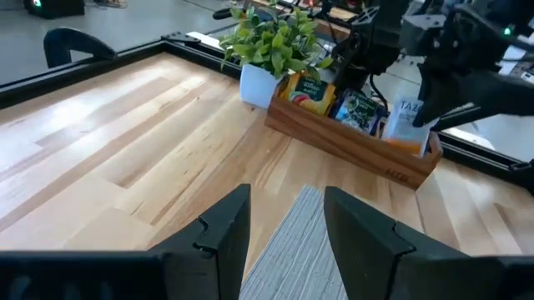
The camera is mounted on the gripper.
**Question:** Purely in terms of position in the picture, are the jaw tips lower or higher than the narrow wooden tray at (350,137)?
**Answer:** lower

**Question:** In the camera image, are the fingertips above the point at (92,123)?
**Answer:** no

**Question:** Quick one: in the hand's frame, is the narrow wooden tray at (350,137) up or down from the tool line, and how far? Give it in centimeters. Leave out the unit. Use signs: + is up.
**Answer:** -5.6

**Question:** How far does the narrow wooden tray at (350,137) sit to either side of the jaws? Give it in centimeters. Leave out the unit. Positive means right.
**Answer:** 10.6

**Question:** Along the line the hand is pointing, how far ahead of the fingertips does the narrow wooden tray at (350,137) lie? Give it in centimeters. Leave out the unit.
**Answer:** 27.3

